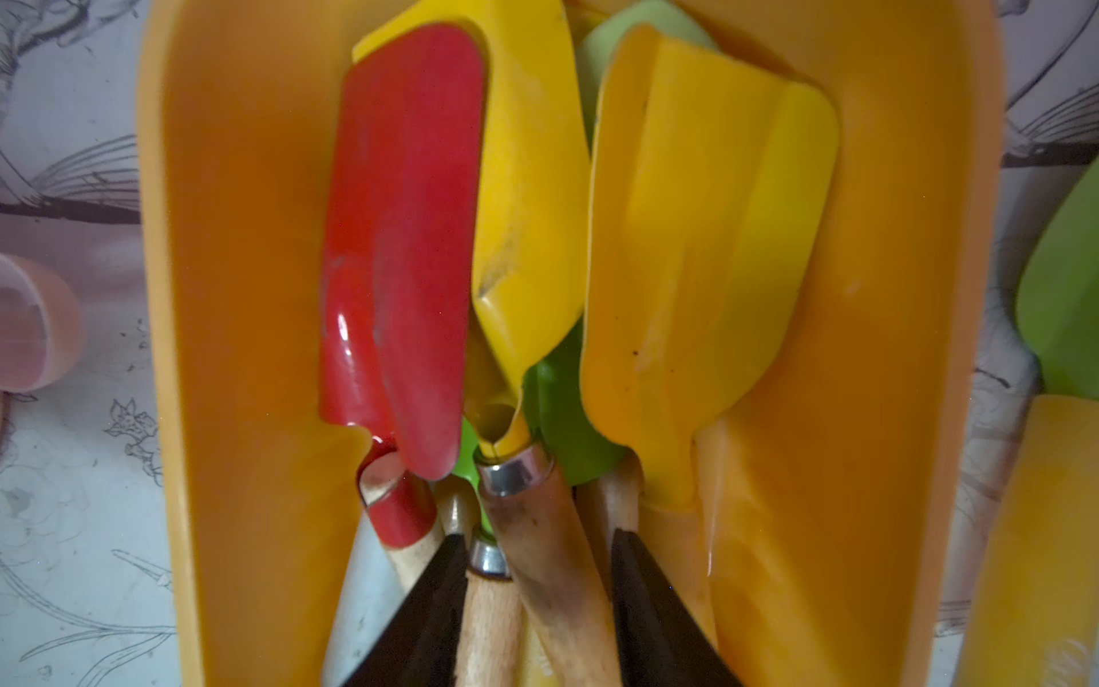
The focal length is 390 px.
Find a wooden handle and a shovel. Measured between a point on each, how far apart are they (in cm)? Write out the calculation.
Wooden handle: at (524, 490), depth ≈ 8.9 cm
Shovel: at (715, 137), depth ≈ 9.0 cm
Difference in the image plane ≈ 8.8 cm
Depth difference = 9.0 − 8.9 = 0.1 cm
Straight-line distance = √(difference in the image plane² + depth difference²) = √(8.8² + 0.1²) = 8.8 cm
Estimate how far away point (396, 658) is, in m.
0.061
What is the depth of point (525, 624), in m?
0.111
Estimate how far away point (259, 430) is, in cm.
10.3
